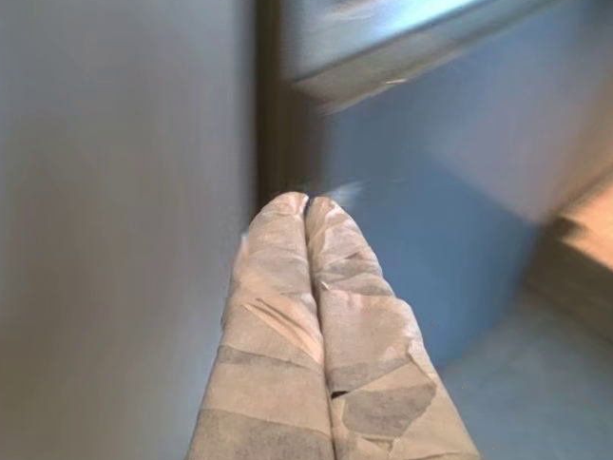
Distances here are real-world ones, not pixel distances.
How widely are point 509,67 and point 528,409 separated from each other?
780 millimetres

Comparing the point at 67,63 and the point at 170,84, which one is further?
the point at 170,84

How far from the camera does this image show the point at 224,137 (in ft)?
2.05

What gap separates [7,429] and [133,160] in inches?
13.11

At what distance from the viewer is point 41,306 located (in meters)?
0.57

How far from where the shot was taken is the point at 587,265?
5.218 feet

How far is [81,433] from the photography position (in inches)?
28.87

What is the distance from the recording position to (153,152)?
1.865 ft

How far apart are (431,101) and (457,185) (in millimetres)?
198

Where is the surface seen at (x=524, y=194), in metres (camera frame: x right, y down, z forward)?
(0.350, -0.058, 1.061)

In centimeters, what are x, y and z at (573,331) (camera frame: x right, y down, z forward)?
(58.6, 22.5, 144.1)

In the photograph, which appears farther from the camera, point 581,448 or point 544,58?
point 581,448

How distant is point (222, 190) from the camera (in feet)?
2.19

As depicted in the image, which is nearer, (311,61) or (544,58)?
(311,61)

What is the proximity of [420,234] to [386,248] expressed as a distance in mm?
73

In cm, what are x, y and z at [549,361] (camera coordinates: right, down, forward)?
(51.3, 28.1, 138.0)

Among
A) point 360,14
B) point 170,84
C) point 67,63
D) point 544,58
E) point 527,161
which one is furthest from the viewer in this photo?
point 527,161

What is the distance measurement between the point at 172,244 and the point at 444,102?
337 millimetres

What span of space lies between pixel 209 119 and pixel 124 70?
0.11 metres

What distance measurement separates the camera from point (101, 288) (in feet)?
2.03

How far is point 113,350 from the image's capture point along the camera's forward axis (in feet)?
2.25

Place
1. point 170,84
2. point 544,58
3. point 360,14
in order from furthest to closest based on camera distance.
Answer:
point 544,58 > point 360,14 > point 170,84

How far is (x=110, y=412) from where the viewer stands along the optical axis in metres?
0.75
